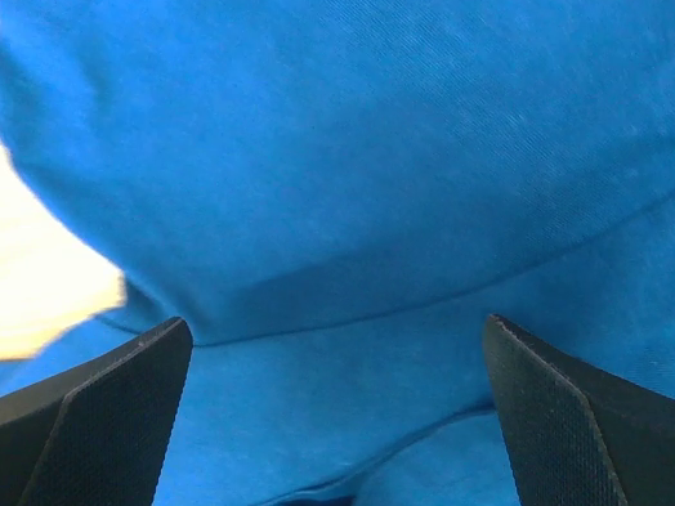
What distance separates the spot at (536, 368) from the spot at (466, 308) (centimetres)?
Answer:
5.2 cm.
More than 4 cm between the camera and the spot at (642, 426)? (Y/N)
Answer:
Y.
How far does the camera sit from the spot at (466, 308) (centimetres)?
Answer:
15.5 cm.
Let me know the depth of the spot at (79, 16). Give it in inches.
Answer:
6.9 in.
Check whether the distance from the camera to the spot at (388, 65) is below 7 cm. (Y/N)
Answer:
N.
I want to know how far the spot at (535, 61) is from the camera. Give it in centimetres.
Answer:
13.3 cm.
